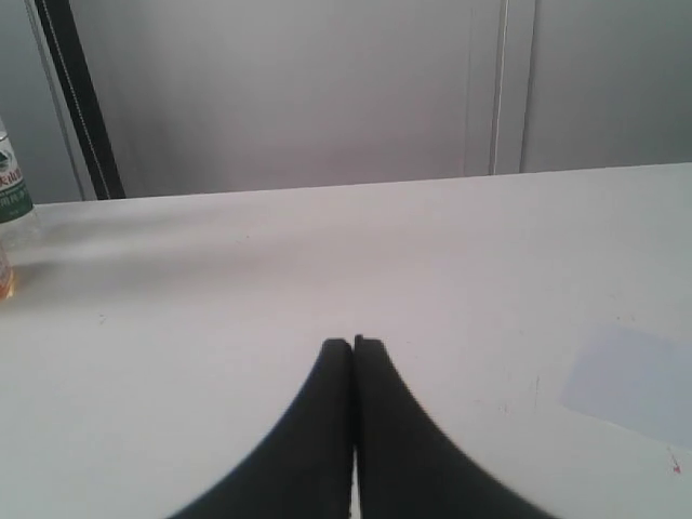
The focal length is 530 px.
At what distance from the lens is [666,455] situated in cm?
31.8

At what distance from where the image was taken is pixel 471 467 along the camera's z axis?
69 mm

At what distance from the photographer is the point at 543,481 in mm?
308

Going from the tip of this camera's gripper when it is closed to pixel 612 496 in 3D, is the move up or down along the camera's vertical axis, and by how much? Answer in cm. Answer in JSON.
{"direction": "down", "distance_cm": 11.2}

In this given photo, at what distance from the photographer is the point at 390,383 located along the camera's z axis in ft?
0.31

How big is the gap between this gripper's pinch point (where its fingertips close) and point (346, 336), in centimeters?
32.5

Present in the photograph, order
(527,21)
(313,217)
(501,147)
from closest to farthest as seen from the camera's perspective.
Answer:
1. (313,217)
2. (527,21)
3. (501,147)

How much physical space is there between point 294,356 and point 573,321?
229 millimetres

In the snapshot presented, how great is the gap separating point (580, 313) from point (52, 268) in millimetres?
533

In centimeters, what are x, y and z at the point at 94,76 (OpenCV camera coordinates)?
(-40.5, -25.8, 87.1)

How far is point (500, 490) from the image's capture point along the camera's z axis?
6.5cm

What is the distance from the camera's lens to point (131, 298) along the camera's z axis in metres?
0.52

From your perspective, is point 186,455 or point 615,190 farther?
point 615,190

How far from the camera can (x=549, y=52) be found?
2.723 ft

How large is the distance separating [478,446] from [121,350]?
0.29m

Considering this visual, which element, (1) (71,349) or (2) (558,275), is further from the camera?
(2) (558,275)

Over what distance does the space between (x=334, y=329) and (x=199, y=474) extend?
161 mm

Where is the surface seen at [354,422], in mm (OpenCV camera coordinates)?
(2, 32, 93)

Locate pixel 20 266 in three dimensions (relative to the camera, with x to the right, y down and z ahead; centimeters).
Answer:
(-35.6, 3.4, 59.1)

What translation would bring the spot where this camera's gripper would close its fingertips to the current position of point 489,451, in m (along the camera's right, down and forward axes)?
(0.087, 0.100, 0.209)

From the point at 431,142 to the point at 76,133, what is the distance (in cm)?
58.1

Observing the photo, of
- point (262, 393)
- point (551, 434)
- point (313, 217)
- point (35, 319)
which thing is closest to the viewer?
point (551, 434)

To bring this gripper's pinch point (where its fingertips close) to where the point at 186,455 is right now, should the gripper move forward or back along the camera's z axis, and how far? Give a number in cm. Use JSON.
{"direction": "forward", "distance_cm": 22.1}

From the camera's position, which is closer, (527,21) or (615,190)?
(615,190)

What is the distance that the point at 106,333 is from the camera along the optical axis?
1.529 feet

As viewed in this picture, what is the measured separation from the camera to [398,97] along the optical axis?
87.1 cm
